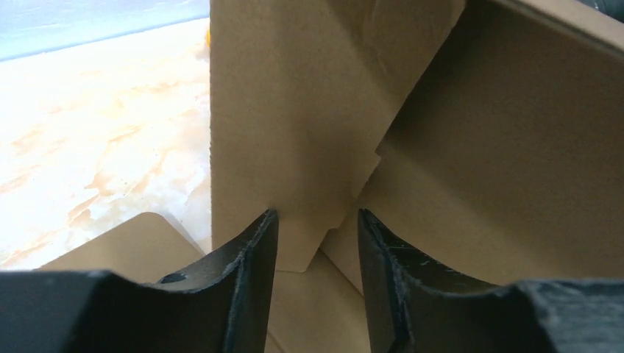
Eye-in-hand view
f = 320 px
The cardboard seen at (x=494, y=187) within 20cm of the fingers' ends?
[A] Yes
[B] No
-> A
